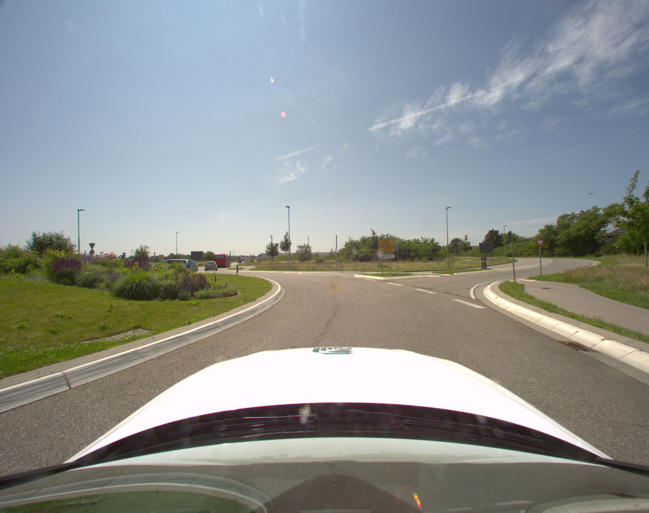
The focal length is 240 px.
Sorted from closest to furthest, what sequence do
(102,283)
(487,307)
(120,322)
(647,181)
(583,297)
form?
(120,322), (487,307), (102,283), (583,297), (647,181)

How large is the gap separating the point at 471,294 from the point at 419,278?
745 cm

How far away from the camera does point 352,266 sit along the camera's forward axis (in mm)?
34677

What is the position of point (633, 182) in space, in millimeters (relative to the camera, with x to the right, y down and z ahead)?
(22054, -5179, 17565)

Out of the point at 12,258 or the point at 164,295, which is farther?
the point at 12,258

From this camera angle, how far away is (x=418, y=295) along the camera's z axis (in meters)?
9.57

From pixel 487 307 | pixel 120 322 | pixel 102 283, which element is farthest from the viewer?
pixel 102 283

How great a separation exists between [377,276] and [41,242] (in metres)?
18.8

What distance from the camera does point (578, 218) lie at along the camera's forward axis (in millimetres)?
64962

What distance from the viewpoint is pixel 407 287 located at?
39.9 ft

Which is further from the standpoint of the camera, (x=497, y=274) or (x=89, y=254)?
(x=497, y=274)

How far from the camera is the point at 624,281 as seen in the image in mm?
11104

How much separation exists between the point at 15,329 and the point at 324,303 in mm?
6623

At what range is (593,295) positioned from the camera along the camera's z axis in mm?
9655

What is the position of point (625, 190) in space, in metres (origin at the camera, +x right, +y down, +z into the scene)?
(21.83, -4.65, 17.86)

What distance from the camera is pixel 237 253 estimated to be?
46.5 meters

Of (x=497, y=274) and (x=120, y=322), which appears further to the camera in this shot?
(x=497, y=274)

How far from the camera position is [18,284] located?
694cm

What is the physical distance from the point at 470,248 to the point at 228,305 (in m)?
49.9

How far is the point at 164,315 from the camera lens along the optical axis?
6.18 meters

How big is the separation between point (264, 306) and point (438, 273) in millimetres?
18646

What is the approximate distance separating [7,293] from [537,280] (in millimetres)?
23496

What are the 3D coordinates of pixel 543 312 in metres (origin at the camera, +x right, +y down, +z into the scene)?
(5.22, 1.38, 5.91)
